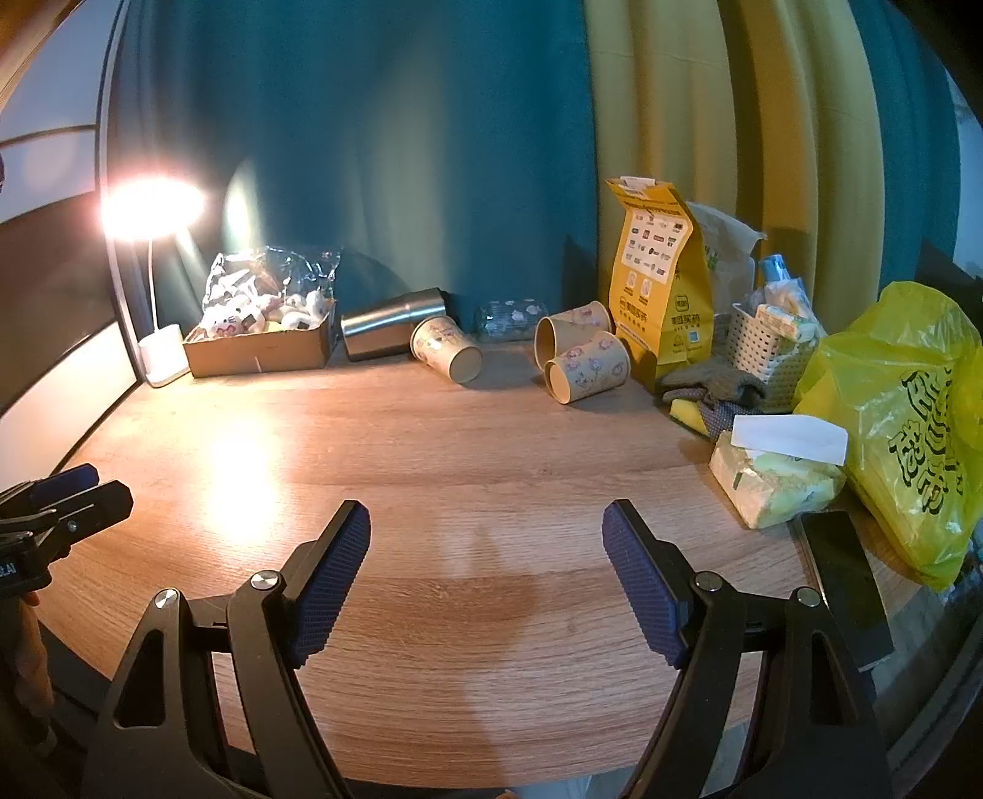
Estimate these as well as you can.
Question: If the robot must leave behind whichever item appears nearer the top of the photo, which of the tissue pack or the steel tumbler does it take?
Answer: the tissue pack

Question: Copying the photo's arrangement of the tissue pack and the lit white desk lamp onto a shelf, which side would the tissue pack occupy, right or left?
Answer: right

Question: Would the paper cup take up less room on the table than the yellow paper bag at <661, 295>?
Answer: yes

Question: Does nudging the tissue pack on its left side, as the camera sees it, move it farther or closer, relative to the lit white desk lamp?
Answer: farther

Question: Moving at the same steady speed straight from the camera, which could the gripper reach last, the steel tumbler or the tissue pack?
Answer: the steel tumbler

Question: To reach the white basket at <768, 357> from the image centre, should the gripper move away from or towards the image's right edge?
Answer: towards

